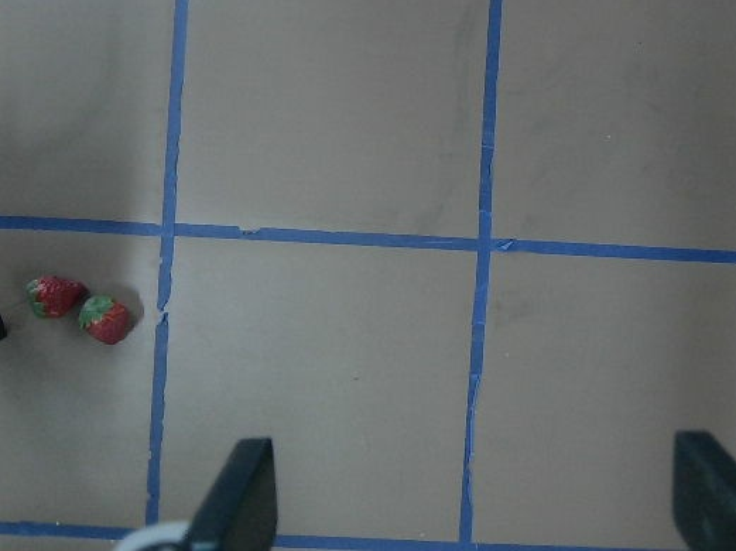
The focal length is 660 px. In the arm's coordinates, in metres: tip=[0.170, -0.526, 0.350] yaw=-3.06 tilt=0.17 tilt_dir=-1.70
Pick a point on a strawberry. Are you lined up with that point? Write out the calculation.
Strawberry: pixel (55, 295)
Going straight down, the gripper lands at: (426, 315)
Error right in the picture ~ -0.273 m
Error up in the picture ~ 0.023 m
Picture right, in the arm's axes = (cos(yaw), sin(yaw)) = (cos(-3.06), sin(-3.06)) = (-0.997, -0.082)
Picture up, in the arm's axes = (-sin(yaw), cos(yaw)) = (0.082, -0.997)
Move = error right * picture right + error up * picture up = -0.273 * (-0.997, -0.082) + 0.023 * (0.082, -0.997) = (0.274, -0.001) m
Target = tip + move = (0.170, -0.526) + (0.274, -0.001) = (0.444, -0.527) m
Length of the move = sqrt(0.274**2 + (-0.001)**2) = 0.274 m
Lined up (within 0.02 m)? 0.274 >= 0.02, so no
